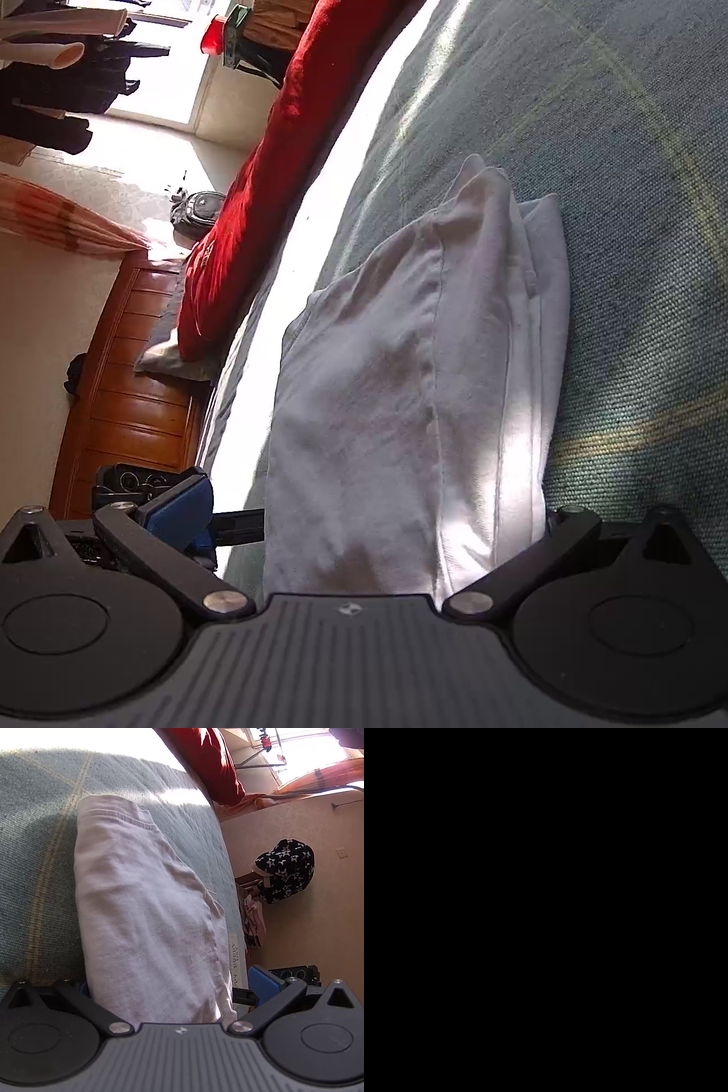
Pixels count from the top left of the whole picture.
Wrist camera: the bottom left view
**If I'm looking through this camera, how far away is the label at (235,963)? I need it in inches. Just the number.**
17.0

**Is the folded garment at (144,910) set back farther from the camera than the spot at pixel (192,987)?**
no

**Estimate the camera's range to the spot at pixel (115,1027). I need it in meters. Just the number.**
0.061

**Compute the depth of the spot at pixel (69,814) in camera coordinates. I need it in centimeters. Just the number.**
12.9

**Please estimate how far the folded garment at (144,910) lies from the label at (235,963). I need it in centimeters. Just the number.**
34.5

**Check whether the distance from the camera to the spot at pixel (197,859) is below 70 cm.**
yes

